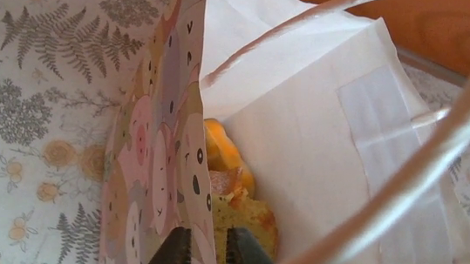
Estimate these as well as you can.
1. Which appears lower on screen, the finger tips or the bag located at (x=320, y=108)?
The finger tips.
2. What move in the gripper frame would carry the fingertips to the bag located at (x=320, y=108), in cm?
Right by 7.9cm, down by 2.3cm, forward by 14.9cm.
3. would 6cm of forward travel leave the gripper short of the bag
Yes.
